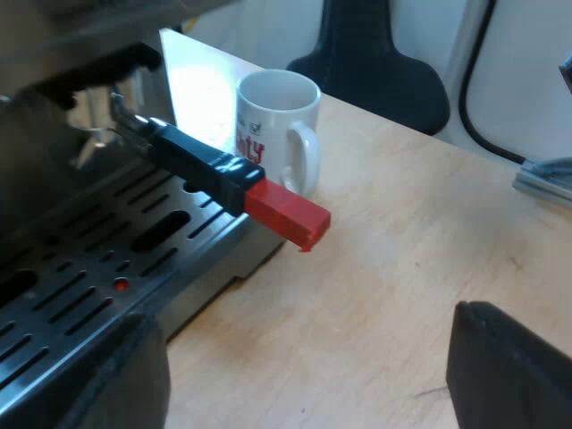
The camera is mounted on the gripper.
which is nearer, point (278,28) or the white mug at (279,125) The white mug at (279,125) is nearer the lens.
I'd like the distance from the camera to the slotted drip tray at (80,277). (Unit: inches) 14.9 in, roughly.
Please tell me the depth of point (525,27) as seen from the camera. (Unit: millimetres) Close to 1200 mm.
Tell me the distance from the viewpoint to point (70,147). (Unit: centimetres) Maybe 40.7 cm.
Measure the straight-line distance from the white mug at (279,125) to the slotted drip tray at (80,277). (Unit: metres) Roughly 0.222 m.
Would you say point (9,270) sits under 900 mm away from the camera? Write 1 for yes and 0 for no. 1
